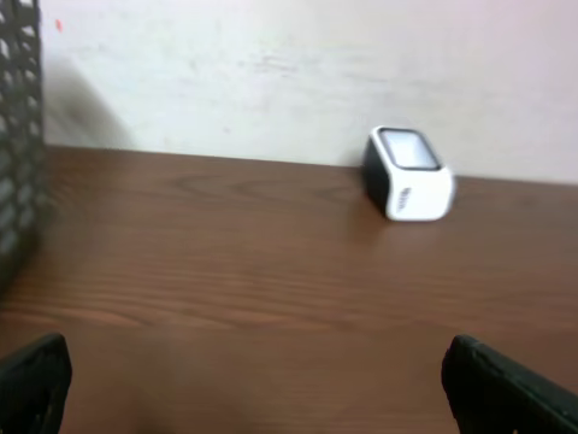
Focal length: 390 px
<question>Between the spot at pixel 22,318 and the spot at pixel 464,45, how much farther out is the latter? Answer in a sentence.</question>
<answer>Depth difference is 29.5 centimetres.</answer>
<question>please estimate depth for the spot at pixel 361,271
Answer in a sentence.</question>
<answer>That's 41.6 centimetres.</answer>
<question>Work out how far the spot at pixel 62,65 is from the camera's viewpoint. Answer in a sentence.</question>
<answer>The camera is 51.2 centimetres from the spot at pixel 62,65.</answer>
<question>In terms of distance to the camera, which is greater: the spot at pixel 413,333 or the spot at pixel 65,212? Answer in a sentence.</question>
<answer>It's the spot at pixel 65,212.</answer>
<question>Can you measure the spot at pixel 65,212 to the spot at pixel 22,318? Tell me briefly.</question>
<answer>Somewhere around 16.2 centimetres.</answer>
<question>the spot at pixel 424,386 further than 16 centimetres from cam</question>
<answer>yes</answer>
